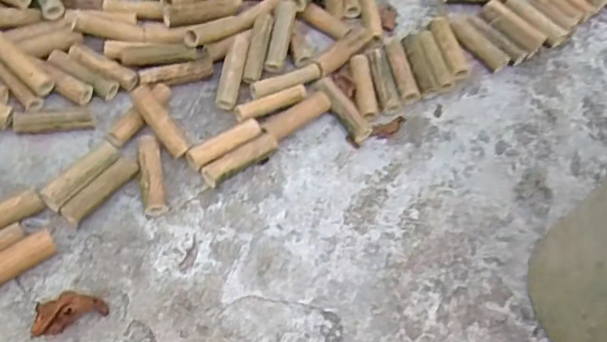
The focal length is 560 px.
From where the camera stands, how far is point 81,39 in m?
1.34

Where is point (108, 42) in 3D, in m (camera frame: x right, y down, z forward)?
(-0.488, -0.321, 1.341)

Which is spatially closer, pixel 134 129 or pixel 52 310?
pixel 52 310

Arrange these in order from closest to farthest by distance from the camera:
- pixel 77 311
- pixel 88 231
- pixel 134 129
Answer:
pixel 77 311, pixel 88 231, pixel 134 129

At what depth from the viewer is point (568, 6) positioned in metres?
1.66

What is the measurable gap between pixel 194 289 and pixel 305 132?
1.561 ft

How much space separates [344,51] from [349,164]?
0.32m

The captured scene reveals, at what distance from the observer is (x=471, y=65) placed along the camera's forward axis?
1524 millimetres

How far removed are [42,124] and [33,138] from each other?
0.04 m

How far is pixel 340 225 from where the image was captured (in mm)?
1258

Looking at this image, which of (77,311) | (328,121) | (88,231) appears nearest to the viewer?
(77,311)

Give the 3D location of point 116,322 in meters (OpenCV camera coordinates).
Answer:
(-0.362, 0.291, 1.048)

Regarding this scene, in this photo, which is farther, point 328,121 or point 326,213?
point 328,121

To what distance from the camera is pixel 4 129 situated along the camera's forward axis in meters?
1.19

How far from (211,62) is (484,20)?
769 millimetres

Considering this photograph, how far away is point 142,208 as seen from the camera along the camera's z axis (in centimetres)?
118.3

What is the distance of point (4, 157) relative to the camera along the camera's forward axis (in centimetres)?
117.7

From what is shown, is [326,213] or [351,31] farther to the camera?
[351,31]

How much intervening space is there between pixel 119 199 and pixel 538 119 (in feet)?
3.45

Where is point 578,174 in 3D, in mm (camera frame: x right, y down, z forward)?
(647, 6, 1425)

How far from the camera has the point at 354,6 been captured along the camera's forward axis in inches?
62.00

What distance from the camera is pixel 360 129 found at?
1.34 meters

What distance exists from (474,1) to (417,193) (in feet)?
2.22
